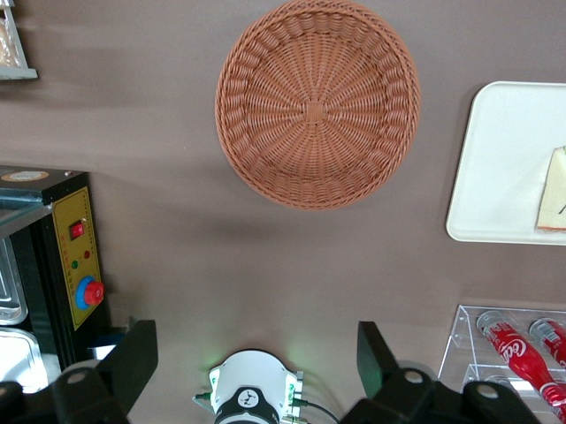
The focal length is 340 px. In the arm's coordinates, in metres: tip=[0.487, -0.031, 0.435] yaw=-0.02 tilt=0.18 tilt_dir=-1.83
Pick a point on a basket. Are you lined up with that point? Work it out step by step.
Basket: at (319, 97)
Spot straight below the gripper: (286, 162)
Error right in the image ≈ 0.051 m
Error up in the image ≈ 0.101 m
Image right, in the arm's axes = (cos(yaw), sin(yaw)) = (cos(-0.02), sin(-0.02)) = (1.000, -0.020)
Image up, in the arm's axes = (-sin(yaw), cos(yaw)) = (0.020, 1.000)
Move = error right · image right + error up · image up = 0.051 · (1.000, -0.020) + 0.101 · (0.020, 1.000) = (0.053, 0.100) m
New position = tip + move = (0.487, -0.031) + (0.053, 0.100) = (0.540, 0.069) m
Length of the move = √(0.053² + 0.100²) = 0.113 m
Lined up (within 0.02 m)? 0.113 ≥ 0.02, so no
